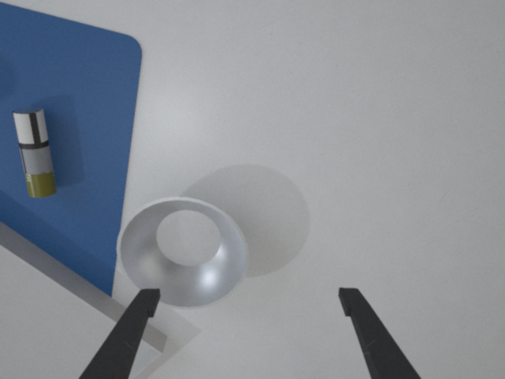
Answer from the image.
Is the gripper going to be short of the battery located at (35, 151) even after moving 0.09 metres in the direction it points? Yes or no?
Yes

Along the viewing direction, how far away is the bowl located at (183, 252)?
Roughly 0.357 metres

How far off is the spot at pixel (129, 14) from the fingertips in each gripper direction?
Left: 0.087 metres / up: 0.137 metres / forward: 0.146 metres

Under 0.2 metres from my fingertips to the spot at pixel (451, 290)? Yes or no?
No

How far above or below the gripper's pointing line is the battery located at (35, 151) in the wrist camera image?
Up: 0.037 metres

